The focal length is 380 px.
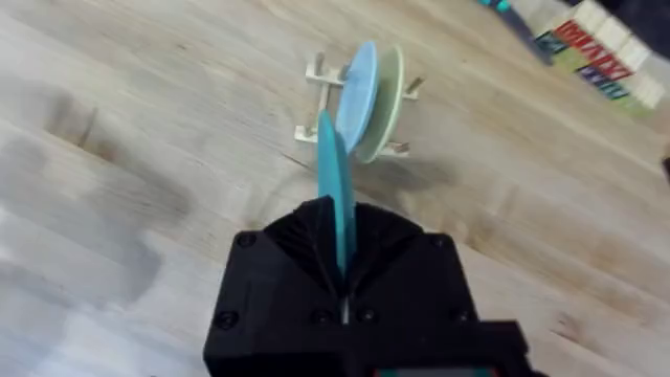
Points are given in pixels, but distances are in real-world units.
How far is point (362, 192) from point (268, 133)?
0.405 ft

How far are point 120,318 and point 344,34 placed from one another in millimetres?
394

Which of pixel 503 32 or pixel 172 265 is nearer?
pixel 172 265

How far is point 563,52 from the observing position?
0.442 meters

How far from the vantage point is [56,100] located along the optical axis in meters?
0.404

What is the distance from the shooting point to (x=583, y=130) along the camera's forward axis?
1.501 feet

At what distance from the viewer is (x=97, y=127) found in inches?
16.02

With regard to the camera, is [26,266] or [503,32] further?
[503,32]

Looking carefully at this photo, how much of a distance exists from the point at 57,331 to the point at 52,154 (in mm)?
185

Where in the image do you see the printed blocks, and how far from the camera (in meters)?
(586, 47), 0.415 meters

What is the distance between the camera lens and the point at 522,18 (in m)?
0.455

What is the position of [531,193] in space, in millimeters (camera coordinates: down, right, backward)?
(12, 225, -449)

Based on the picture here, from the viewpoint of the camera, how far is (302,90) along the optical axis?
428 millimetres

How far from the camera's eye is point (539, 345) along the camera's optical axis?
0.445 metres

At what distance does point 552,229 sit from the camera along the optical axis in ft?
1.477

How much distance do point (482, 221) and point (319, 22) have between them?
0.963 feet

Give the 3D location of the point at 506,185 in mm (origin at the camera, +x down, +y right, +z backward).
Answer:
(3, 194, -447)
